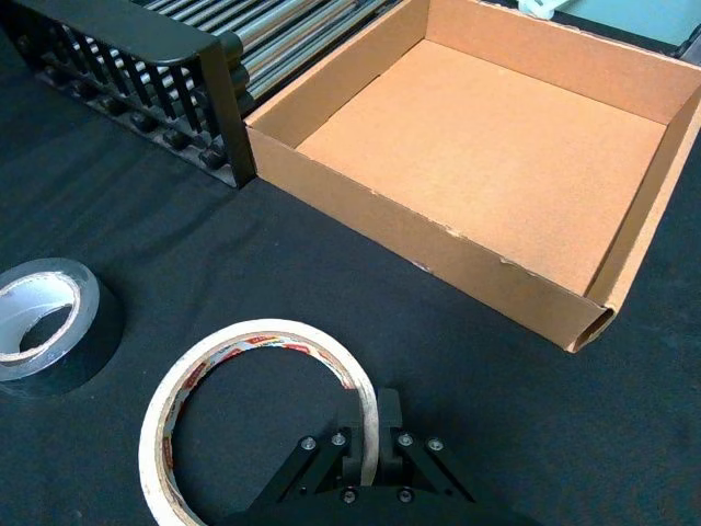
Query: Depth ordering question: pixel (x=141, y=260) in front of pixel (x=148, y=367) relative to the camera?
Result: No
Query: From where this photo was taken, how far away is pixel (x=563, y=412)? Reply in plain English.
Result: Looking through the camera, pixel (x=563, y=412) is about 180 mm away.
Query: Based on this photo, what's the distance between pixel (x=261, y=269) and pixel (x=563, y=412)? Reply in plain English.
Result: In the real scene, pixel (x=261, y=269) and pixel (x=563, y=412) are separated by 155 mm, point to point.
Query: Is pixel (x=295, y=293) or is pixel (x=544, y=402) the farther one from the camera? Reply in plain English.
Result: Comparing pixel (x=544, y=402) and pixel (x=295, y=293), the more distant object is pixel (x=295, y=293).
Query: How far apart are pixel (x=454, y=347) and pixel (x=544, y=402) in real space, point to point? Reply in plain English.
Result: The direct distance between pixel (x=454, y=347) and pixel (x=544, y=402) works out to 44 mm.
Query: Given 82 mm, is pixel (x=454, y=347) nearer the camera than that?
Result: No
Query: Estimate depth: pixel (x=261, y=269). Reply in plain English.
Result: Pixel (x=261, y=269) has a depth from the camera of 224 mm.
Query: Measure how far pixel (x=148, y=367) and pixel (x=295, y=293) are from each other. Reply in plain English.
Result: The vector from pixel (x=148, y=367) to pixel (x=295, y=293) has a length of 75 mm.
